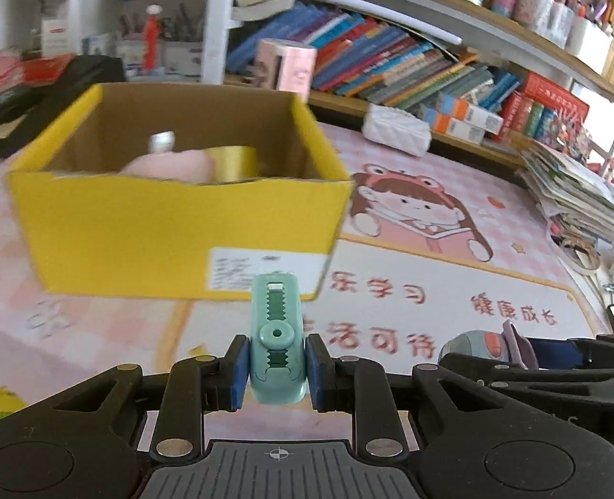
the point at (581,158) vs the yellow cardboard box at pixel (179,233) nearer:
The yellow cardboard box at pixel (179,233).
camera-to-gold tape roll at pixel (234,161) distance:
31.6 centimeters.
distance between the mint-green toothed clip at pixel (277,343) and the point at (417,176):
51.2 centimeters.
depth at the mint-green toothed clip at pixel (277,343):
12.2 centimeters.
